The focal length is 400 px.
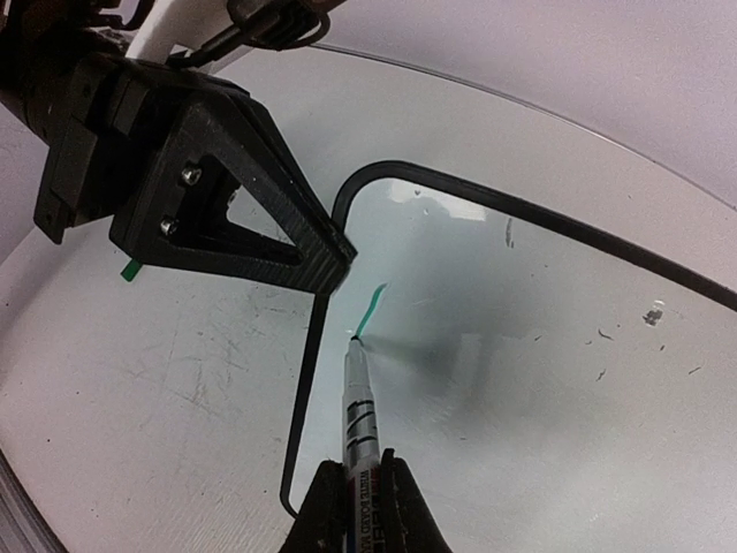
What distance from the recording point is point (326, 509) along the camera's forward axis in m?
0.069

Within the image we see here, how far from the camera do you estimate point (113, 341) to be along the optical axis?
0.313 metres

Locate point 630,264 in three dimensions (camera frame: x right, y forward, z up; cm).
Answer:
(8.5, 10.5, 0.4)

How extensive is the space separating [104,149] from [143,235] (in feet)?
0.118

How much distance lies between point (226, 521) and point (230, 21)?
290 millimetres

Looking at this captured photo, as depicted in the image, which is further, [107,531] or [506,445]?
[107,531]

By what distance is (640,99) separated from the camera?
39.7cm

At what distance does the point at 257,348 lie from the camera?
307 mm

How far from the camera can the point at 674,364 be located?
0.109 meters

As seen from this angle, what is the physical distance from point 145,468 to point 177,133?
0.262 m

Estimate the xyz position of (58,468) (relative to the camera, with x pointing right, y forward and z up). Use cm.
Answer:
(-26.0, 24.6, -16.5)

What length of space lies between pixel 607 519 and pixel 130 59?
0.885 ft

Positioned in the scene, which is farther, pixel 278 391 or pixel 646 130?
pixel 646 130

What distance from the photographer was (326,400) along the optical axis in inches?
6.16

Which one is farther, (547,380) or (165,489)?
(165,489)

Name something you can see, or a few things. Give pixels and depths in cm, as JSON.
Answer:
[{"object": "table", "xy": [174, 381], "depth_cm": 29.2}, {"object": "white marker", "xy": [359, 408], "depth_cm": 11.1}, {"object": "whiteboard", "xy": [518, 289], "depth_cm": 12.2}]

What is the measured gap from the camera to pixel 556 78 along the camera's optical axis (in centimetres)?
45.7

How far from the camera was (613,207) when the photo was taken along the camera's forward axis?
0.377 meters
